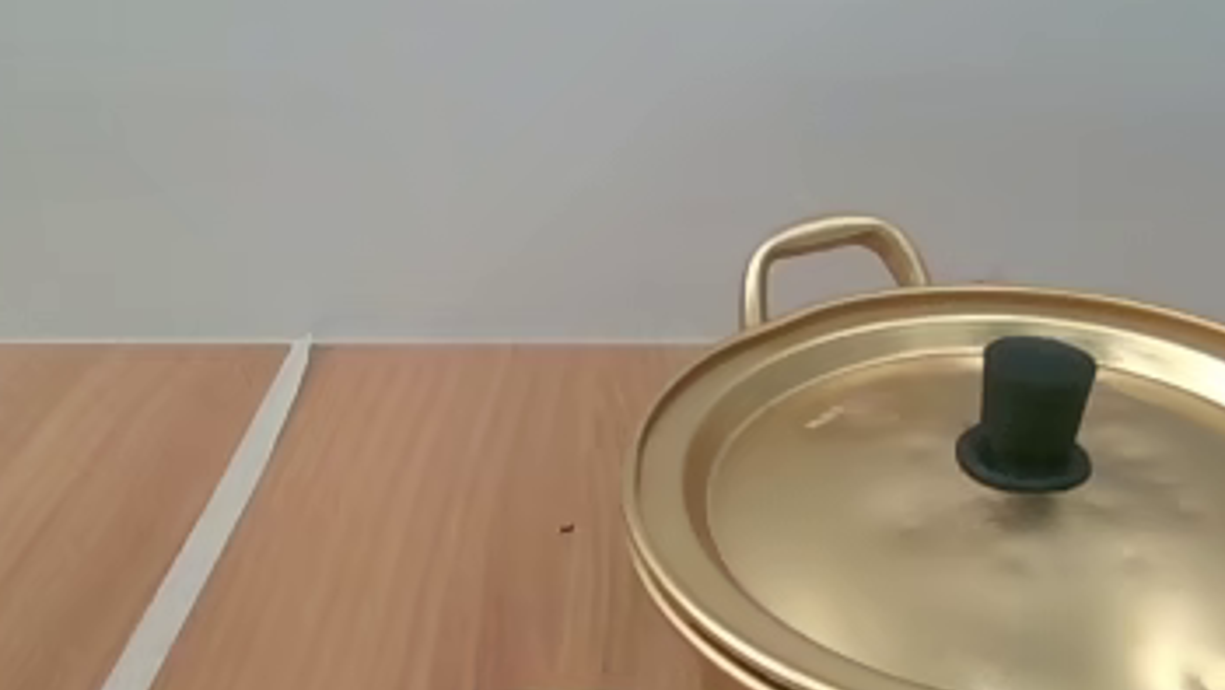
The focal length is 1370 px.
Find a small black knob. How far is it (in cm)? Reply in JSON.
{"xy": [1020, 446], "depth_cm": 27.4}
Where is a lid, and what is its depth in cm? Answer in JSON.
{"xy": [1044, 527], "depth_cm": 26.5}
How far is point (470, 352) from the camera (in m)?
0.493
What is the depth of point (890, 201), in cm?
46.8
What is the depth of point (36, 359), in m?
0.490
